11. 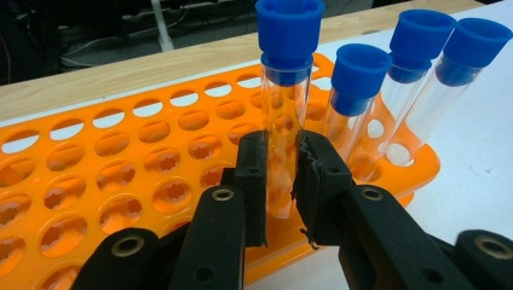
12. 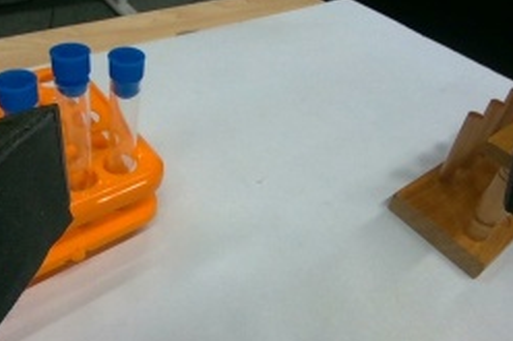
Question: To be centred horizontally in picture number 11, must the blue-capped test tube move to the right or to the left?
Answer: left

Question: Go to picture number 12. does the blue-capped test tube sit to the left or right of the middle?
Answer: left

